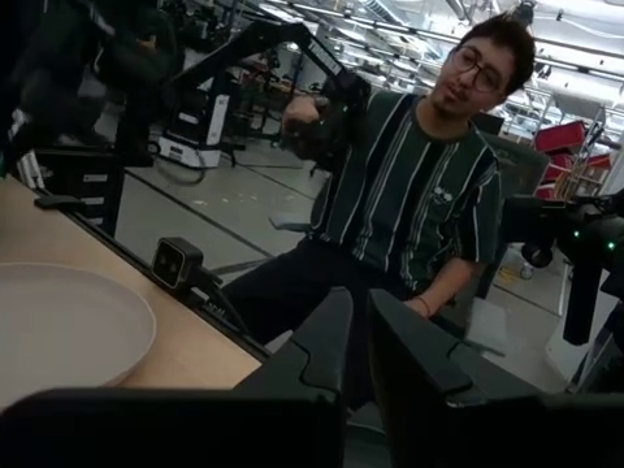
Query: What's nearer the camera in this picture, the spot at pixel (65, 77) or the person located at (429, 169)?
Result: spot at pixel (65, 77)
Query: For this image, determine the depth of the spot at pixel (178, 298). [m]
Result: 0.473
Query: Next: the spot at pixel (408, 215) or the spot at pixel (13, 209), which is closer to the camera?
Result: spot at pixel (13, 209)
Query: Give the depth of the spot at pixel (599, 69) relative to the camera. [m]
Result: 3.842
